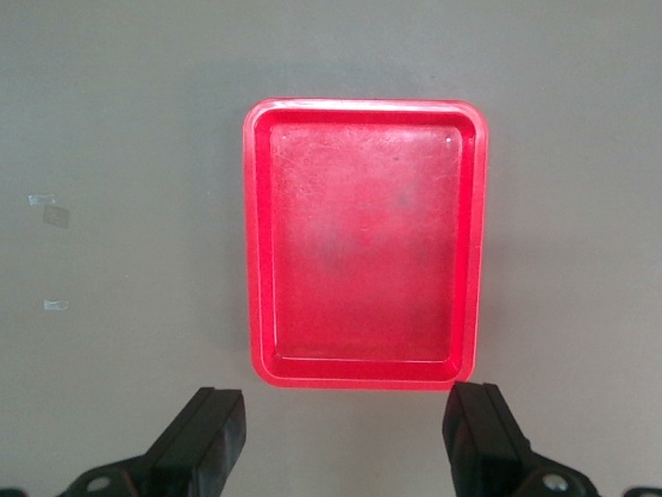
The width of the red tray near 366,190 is 26 cm.
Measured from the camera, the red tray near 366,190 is 53 cm away.
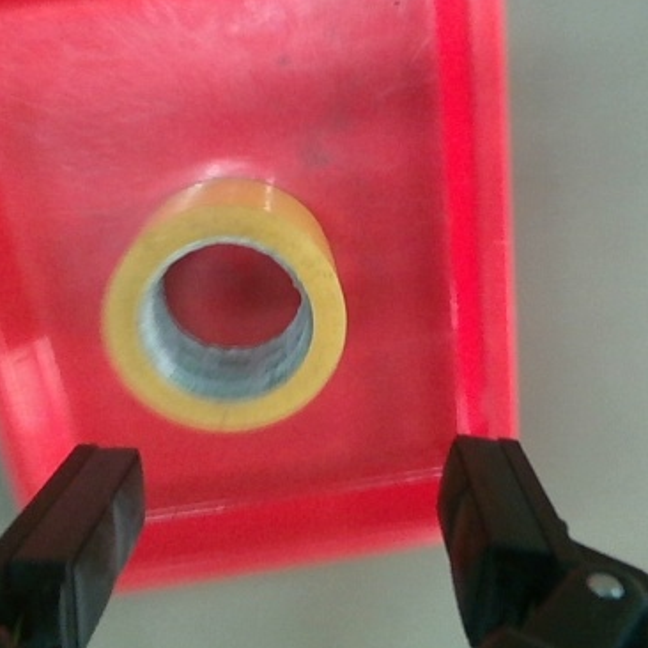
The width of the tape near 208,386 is 11 cm.
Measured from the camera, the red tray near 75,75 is 32 cm away.
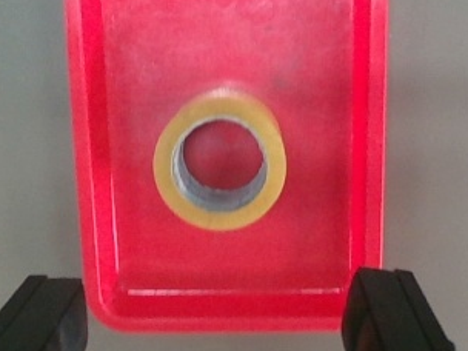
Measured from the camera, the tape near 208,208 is 51 cm away.
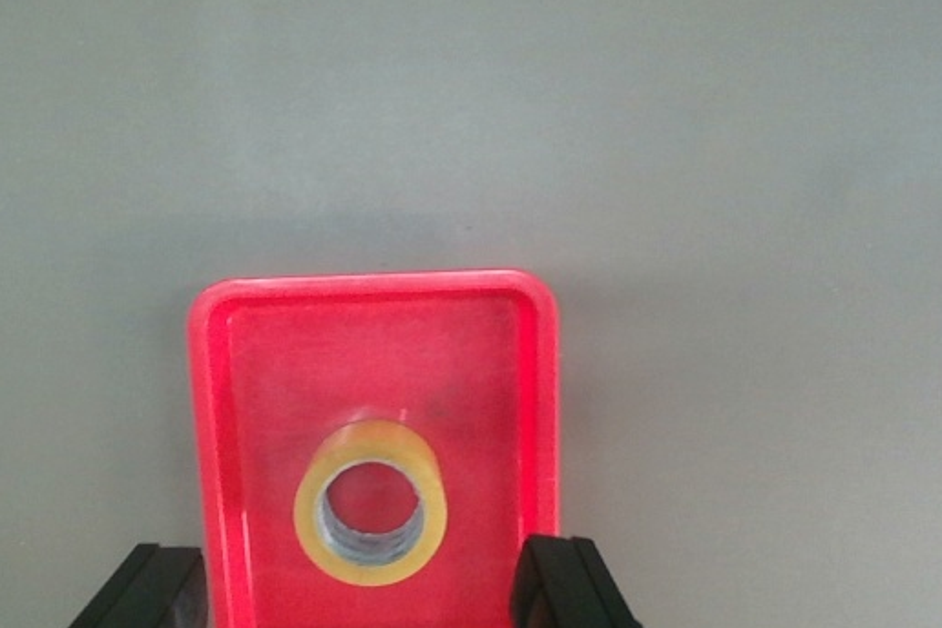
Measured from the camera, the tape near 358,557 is 53 cm away.
